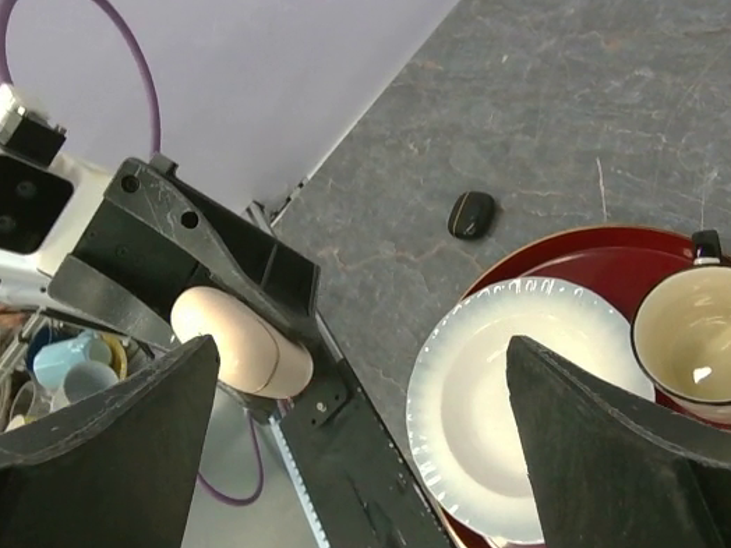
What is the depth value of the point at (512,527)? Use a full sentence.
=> The range from the camera to the point at (512,527) is 39.9 cm.
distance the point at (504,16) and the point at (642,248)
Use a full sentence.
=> Measured in 3D, the distance from the point at (504,16) to the point at (642,248) is 37.6 cm.
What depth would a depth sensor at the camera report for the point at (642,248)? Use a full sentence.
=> The depth at the point at (642,248) is 45.0 cm.
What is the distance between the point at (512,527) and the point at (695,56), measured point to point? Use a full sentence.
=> The 3D distance between the point at (512,527) and the point at (695,56) comes to 44.1 cm.
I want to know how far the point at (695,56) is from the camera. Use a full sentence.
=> In this image, the depth of the point at (695,56) is roughly 49.0 cm.
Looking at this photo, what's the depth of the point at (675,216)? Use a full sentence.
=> Seen from the camera, the point at (675,216) lies at a depth of 44.9 cm.
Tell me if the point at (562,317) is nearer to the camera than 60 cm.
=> Yes
